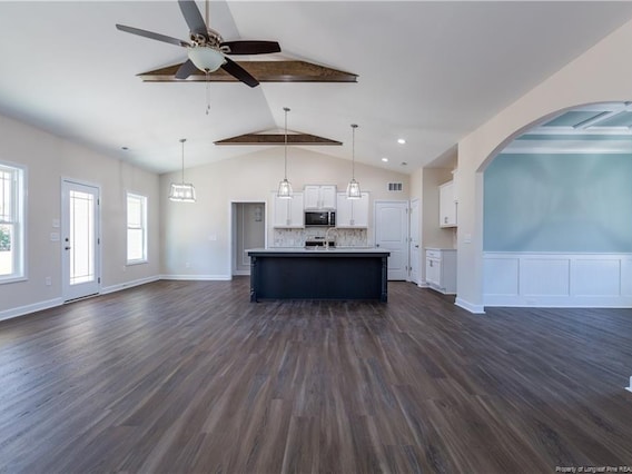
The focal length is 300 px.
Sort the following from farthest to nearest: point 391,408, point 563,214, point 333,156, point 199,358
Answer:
1. point 333,156
2. point 563,214
3. point 199,358
4. point 391,408

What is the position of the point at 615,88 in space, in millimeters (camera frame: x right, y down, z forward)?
(2368, -1173, 2331)

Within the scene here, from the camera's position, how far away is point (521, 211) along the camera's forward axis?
4.88 meters

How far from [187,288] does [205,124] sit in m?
3.49

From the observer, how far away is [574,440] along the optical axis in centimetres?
169

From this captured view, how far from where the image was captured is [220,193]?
311 inches

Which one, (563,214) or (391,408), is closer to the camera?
(391,408)

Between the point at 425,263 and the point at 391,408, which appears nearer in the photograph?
the point at 391,408

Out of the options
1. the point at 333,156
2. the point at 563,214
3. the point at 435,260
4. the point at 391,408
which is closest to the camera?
the point at 391,408

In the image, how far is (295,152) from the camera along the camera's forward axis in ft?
26.0

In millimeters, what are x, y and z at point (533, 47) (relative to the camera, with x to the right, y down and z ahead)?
(1924, -1678, 2619)

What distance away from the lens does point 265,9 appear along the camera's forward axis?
2947mm

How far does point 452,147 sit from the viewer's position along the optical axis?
5359 millimetres

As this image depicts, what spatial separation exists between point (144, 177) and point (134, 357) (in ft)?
18.9

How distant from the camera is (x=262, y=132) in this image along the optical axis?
697cm

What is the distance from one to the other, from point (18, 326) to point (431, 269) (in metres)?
6.90

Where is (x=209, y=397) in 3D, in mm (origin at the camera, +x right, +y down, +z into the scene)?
(-761, 1151, 2148)

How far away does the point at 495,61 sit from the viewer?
115 inches

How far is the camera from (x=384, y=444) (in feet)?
5.44

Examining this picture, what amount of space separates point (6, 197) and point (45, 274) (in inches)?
49.1

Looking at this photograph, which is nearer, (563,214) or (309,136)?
(563,214)

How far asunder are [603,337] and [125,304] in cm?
678

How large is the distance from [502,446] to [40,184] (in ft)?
21.0
